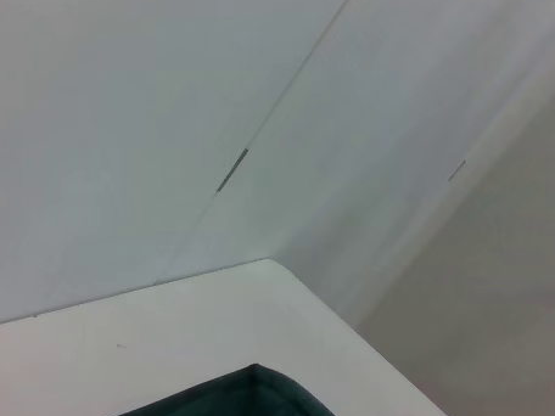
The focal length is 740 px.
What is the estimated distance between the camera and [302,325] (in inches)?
29.50

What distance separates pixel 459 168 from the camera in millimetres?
1311

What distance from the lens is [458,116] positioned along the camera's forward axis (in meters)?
1.03

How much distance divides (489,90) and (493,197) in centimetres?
63.4

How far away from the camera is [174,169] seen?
1.689ft

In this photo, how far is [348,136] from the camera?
2.452 ft

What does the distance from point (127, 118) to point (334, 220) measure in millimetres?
535

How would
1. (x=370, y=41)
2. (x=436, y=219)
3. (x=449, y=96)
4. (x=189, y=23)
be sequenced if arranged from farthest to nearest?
(x=436, y=219)
(x=449, y=96)
(x=370, y=41)
(x=189, y=23)

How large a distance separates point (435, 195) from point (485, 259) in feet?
1.39

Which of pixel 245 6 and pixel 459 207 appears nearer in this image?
pixel 245 6

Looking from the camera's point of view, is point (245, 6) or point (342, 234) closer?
point (245, 6)

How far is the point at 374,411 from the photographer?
2.274ft

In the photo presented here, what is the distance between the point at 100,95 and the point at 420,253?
55.88 inches

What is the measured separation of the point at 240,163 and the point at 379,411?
0.28m

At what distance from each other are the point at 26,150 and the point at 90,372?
18.5cm

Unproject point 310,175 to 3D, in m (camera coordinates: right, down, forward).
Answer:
(0.033, -0.032, 0.741)

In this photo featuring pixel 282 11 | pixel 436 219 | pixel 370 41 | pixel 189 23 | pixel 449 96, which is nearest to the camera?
pixel 189 23

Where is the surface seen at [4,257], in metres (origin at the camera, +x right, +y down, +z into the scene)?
(-0.161, 0.029, 0.429)

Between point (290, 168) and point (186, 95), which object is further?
point (290, 168)

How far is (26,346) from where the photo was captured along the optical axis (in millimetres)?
478

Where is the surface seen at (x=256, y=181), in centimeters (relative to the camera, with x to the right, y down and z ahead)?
(-1.9, -2.3, 64.5)

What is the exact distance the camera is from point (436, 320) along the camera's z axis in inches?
68.63

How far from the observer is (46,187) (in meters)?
0.41
